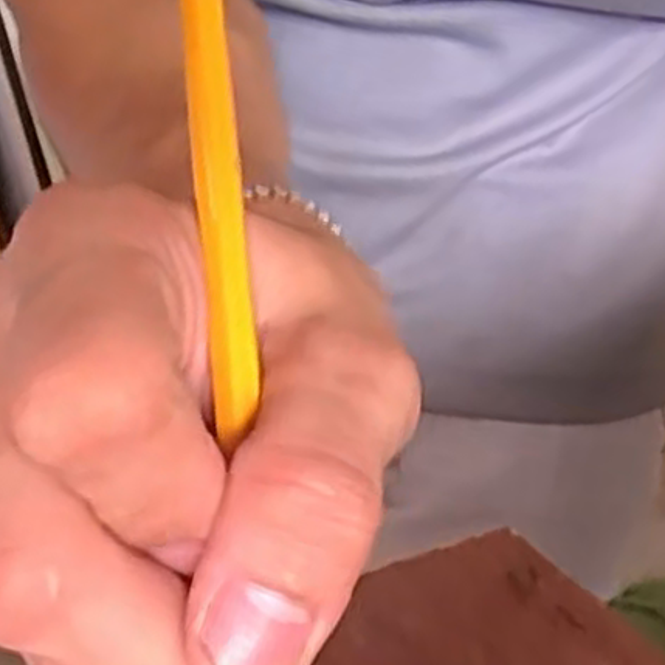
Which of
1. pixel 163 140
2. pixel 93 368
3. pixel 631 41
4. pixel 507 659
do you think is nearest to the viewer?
pixel 93 368

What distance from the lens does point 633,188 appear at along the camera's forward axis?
1.404 feet

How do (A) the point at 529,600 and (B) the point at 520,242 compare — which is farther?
(B) the point at 520,242

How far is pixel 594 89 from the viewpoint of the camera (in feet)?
1.365

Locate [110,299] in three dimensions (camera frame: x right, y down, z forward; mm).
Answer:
(-27, -4, 131)

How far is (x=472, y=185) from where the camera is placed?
419 millimetres

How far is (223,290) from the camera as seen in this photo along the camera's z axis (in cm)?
16.1

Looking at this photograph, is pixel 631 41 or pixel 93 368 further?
pixel 631 41

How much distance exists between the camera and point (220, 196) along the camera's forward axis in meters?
0.167

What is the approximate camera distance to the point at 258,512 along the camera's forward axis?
13.9 cm

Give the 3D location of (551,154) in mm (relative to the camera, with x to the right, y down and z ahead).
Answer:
(87, -71, 423)

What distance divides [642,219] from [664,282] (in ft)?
0.091

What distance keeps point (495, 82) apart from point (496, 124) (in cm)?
1.6

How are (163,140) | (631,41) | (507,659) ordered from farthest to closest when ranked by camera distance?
(631,41)
(163,140)
(507,659)

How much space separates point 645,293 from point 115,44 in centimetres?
23.1

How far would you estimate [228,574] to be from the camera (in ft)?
0.463

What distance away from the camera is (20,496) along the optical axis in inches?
5.55

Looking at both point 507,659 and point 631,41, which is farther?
point 631,41

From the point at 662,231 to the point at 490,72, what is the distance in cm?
9.7

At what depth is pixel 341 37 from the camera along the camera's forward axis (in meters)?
0.408

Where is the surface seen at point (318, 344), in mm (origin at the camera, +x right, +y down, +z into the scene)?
(-2, 2, 162)

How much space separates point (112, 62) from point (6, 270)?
0.563 feet
